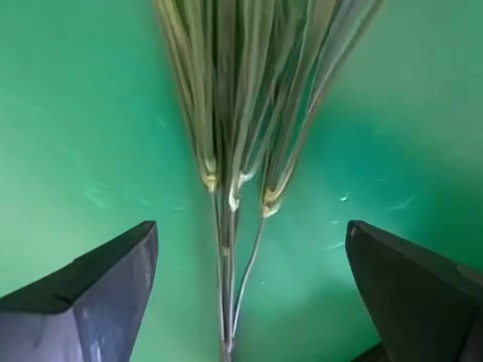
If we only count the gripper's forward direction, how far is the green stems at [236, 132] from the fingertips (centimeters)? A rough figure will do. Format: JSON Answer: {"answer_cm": 2}
